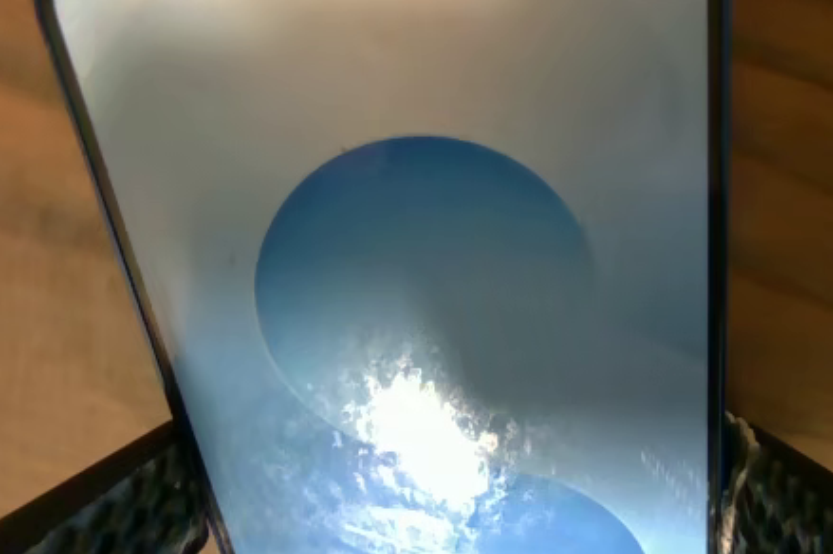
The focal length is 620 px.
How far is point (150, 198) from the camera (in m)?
0.07
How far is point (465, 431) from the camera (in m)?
0.08
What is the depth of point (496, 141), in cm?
7.3
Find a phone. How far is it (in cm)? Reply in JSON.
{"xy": [393, 84], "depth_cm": 7.1}
